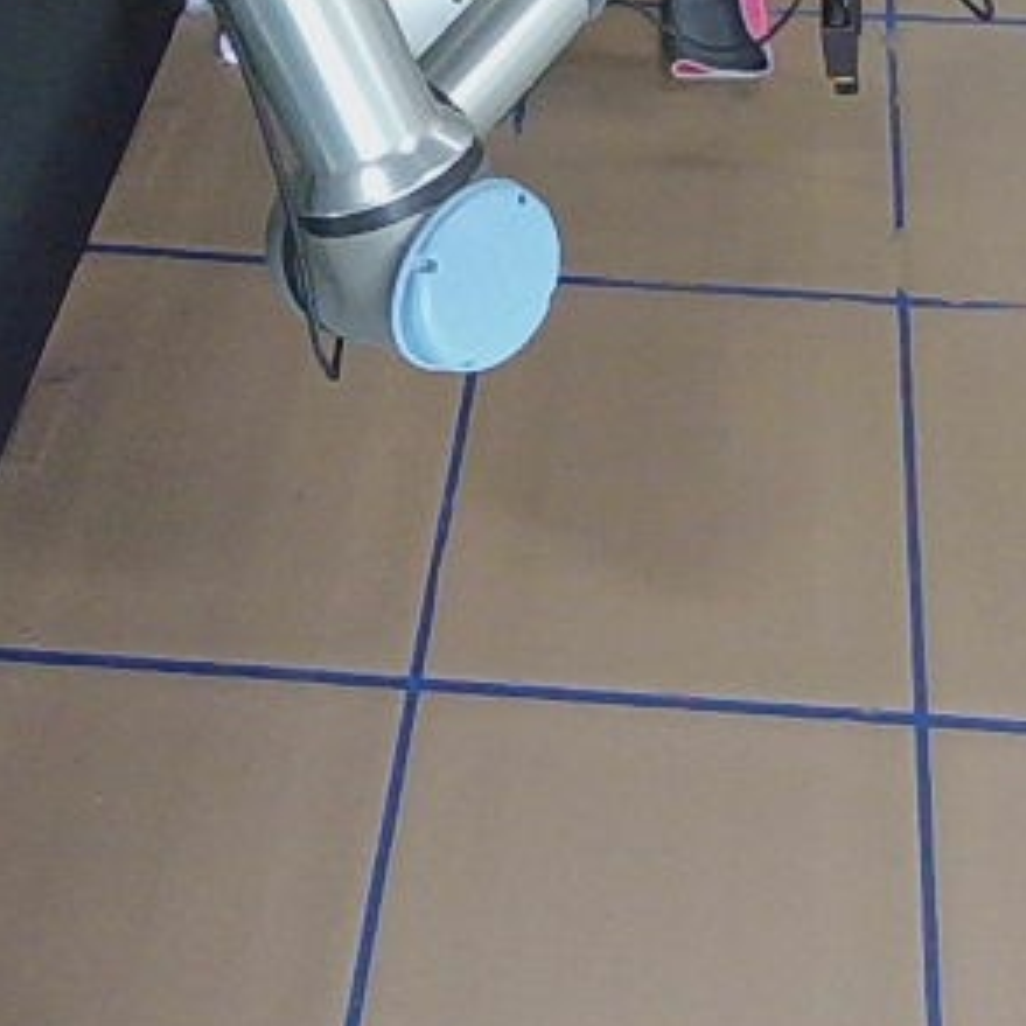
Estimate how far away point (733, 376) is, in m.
1.192
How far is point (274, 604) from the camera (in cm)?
106.1
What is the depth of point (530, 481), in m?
1.125
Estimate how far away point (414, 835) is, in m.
0.959
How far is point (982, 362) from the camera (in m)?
1.198
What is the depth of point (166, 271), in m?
1.259
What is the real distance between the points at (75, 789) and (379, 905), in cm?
25.3
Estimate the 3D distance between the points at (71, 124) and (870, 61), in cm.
88.2
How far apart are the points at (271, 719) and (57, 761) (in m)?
0.161
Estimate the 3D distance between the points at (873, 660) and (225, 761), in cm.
50.8
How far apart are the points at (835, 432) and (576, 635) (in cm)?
29.4
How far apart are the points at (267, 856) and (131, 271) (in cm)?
58.3
